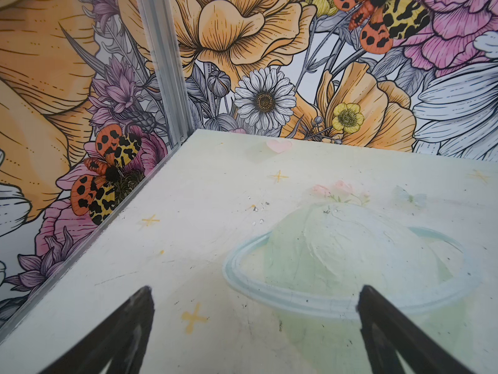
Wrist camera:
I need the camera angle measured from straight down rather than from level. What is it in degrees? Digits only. 50
